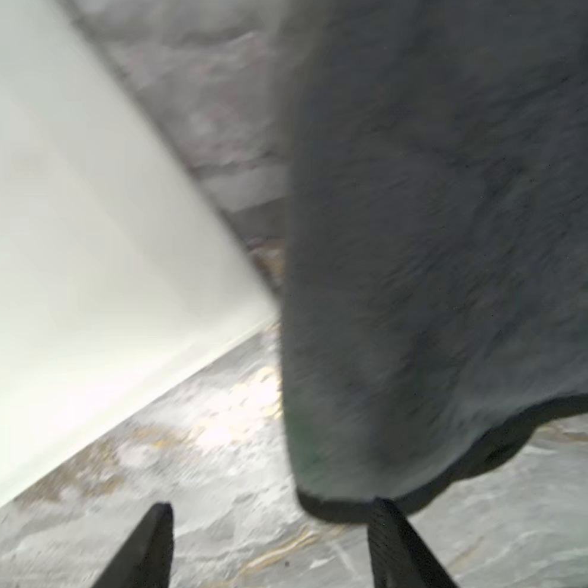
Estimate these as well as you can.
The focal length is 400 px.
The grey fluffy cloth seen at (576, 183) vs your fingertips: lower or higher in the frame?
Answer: In the frame, the grey fluffy cloth seen at (576, 183) appears higher than the fingertips.
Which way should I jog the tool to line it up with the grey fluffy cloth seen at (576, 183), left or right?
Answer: Easy: right.
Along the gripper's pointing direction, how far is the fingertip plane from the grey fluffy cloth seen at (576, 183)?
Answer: 4.8 centimeters from the fingertips.
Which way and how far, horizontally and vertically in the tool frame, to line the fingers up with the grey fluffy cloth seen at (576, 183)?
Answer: Shift 7.9 centimeters to the right and 6.6 centimeters up.
